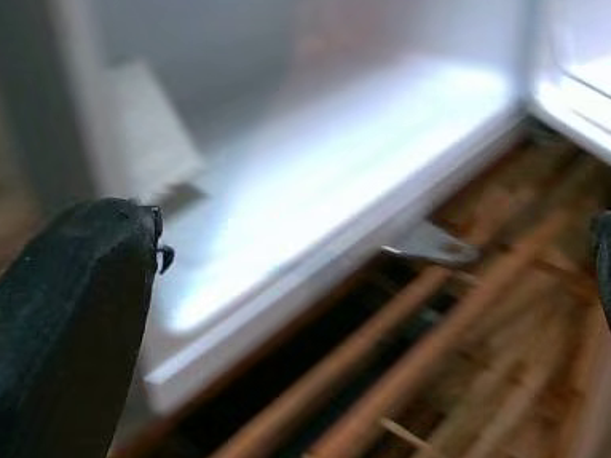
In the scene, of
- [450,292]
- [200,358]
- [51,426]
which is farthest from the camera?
[450,292]

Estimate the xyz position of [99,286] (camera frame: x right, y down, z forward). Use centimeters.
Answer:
(-2.4, 0.6, 7.6)

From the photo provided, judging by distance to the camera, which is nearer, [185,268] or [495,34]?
[185,268]

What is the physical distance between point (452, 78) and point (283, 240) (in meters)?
0.228

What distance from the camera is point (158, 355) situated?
1.032 feet

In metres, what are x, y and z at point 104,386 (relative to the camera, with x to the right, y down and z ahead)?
(-0.024, 0.019, 0.080)

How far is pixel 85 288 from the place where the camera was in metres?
0.073

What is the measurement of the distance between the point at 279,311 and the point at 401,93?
0.750ft

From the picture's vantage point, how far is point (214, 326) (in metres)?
0.330

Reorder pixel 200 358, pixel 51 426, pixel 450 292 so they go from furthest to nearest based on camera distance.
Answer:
pixel 450 292 → pixel 200 358 → pixel 51 426

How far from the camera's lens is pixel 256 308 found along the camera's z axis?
34.5 centimetres

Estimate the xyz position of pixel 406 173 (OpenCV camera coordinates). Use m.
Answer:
(0.066, -0.037, 0.422)

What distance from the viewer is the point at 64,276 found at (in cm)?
7.2

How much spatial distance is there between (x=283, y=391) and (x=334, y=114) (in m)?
0.217

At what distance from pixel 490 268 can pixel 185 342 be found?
0.842 ft

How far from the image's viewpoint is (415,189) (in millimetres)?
423

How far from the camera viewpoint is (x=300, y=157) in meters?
0.444

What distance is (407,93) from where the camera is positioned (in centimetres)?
50.3

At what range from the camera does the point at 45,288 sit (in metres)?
0.070

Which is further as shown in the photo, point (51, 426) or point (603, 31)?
point (603, 31)

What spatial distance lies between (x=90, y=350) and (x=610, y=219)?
7.5 cm

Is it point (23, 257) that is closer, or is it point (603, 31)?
point (23, 257)

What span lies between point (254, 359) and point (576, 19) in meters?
0.294
